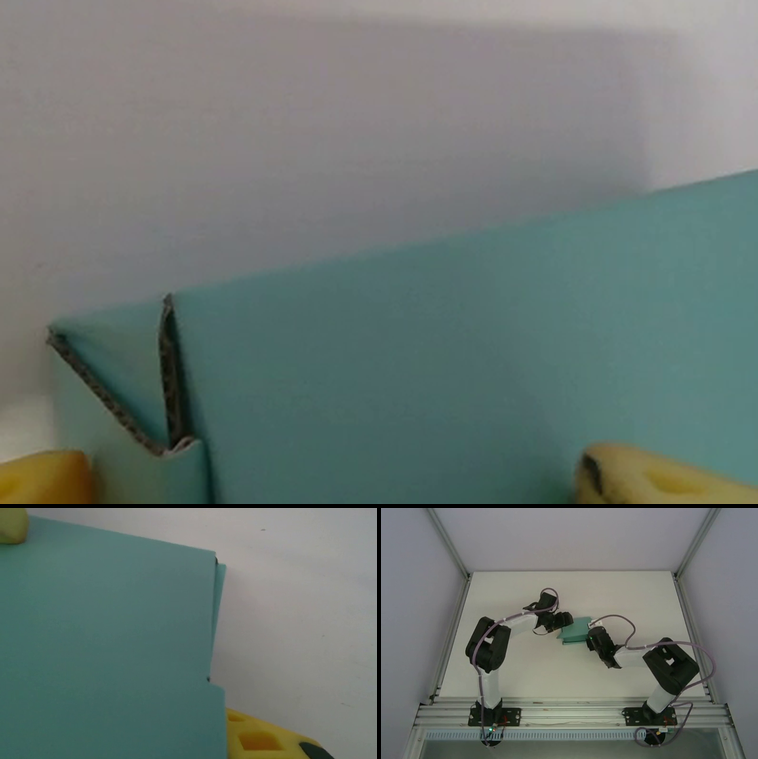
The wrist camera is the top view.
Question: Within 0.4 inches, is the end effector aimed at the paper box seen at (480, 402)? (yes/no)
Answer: no

